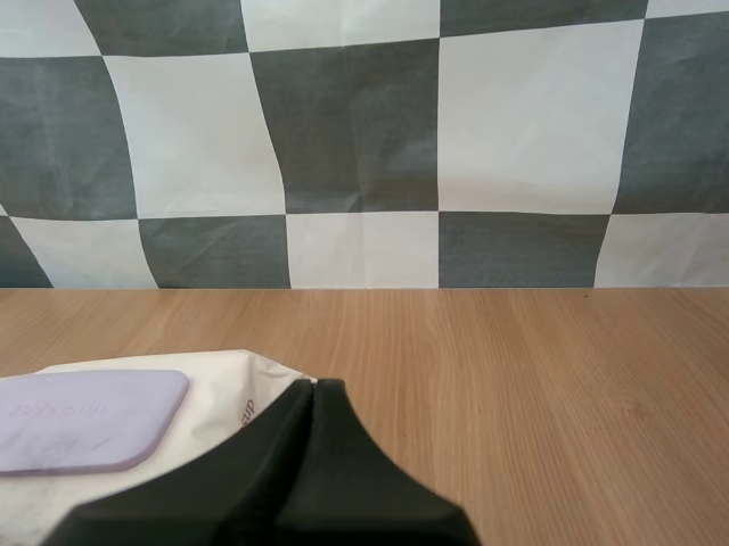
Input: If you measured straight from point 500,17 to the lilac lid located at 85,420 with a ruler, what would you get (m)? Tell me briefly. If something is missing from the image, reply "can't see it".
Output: The distance of point 500,17 from the lilac lid located at 85,420 is about 0.381 meters.
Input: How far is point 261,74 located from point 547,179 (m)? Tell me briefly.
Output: Taking depth into account, point 261,74 and point 547,179 are 0.266 meters apart.
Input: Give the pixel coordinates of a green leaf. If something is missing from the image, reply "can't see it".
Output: can't see it
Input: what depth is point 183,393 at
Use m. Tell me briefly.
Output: The depth of point 183,393 is 0.234 meters.
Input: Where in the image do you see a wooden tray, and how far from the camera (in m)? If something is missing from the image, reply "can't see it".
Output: can't see it
